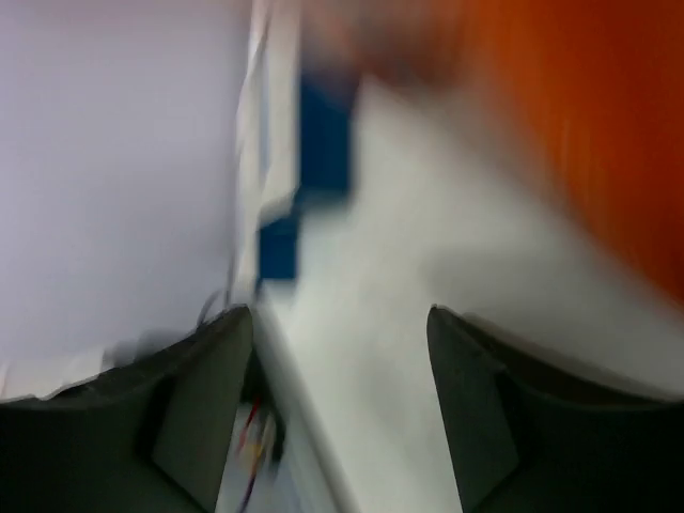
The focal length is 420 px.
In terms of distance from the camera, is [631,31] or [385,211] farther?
[385,211]

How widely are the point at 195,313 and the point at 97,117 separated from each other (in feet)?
1.124

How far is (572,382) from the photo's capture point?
0.249 ft

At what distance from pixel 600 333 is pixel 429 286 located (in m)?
0.071

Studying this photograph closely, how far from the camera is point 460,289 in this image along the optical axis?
144 mm

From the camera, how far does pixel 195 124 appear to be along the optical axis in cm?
63.4

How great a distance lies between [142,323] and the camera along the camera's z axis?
704 millimetres

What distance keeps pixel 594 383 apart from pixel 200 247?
2.240ft

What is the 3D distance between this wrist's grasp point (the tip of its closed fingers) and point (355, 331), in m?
0.081

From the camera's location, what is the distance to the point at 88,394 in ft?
0.232

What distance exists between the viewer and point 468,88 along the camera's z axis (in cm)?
13.8

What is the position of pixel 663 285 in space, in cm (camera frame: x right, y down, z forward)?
(6.5, 0.6, 8.3)

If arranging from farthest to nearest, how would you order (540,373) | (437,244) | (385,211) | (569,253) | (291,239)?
(291,239) → (385,211) → (437,244) → (569,253) → (540,373)

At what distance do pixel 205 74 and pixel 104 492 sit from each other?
651 mm

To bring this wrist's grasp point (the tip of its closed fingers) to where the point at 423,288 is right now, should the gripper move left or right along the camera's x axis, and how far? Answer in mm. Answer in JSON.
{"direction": "right", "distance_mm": 36}

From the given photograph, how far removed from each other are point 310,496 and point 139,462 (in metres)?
0.272

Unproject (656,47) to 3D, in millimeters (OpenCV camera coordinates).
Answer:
(64, -42, 84)

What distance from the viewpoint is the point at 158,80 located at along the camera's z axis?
23.57 inches

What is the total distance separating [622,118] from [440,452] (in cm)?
12.3

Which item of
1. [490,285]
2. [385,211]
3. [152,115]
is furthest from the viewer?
[152,115]

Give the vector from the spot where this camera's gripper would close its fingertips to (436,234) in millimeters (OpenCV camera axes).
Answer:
(39, -26, 7)

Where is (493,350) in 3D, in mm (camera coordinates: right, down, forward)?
(35, 22, 97)

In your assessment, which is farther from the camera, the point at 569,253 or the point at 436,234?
the point at 436,234

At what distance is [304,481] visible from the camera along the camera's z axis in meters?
0.320

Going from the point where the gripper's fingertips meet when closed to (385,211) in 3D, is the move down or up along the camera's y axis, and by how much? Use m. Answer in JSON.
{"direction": "up", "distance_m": 0.039}

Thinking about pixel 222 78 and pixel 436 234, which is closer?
pixel 436 234

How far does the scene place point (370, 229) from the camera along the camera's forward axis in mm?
209
